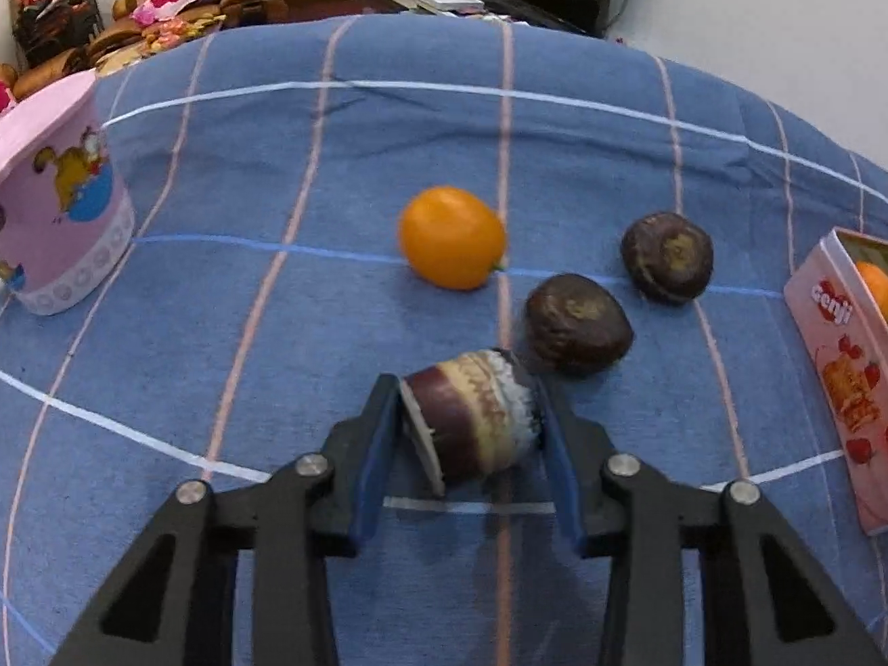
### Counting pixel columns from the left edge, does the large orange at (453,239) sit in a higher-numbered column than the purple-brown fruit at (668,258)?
no

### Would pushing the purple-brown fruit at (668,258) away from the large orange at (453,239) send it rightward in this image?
yes

